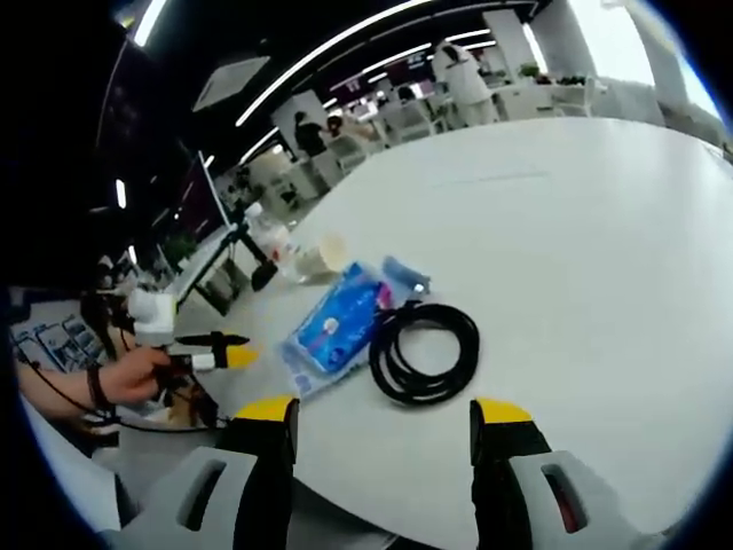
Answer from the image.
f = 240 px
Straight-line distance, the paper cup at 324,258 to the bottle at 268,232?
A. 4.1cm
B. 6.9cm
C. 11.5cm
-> C
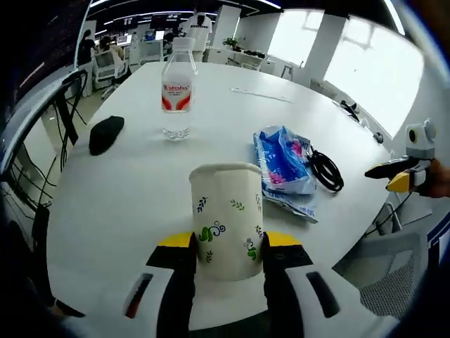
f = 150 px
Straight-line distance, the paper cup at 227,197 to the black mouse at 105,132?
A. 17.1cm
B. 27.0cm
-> B
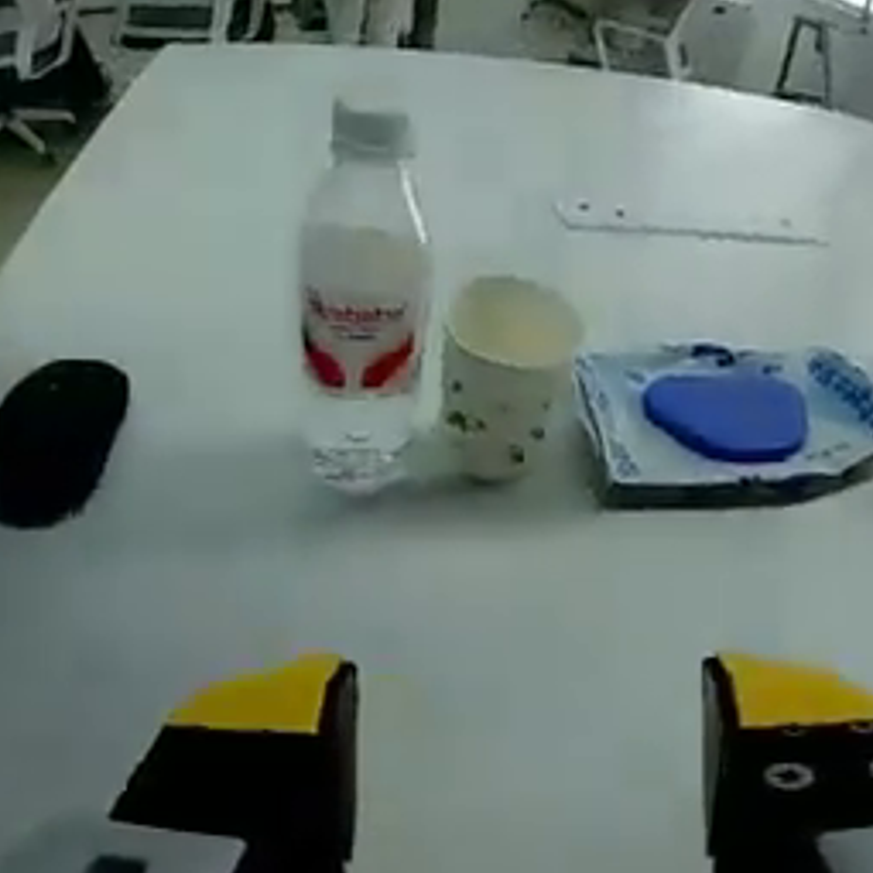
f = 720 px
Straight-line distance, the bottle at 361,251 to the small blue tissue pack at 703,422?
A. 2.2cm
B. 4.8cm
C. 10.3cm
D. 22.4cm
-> D
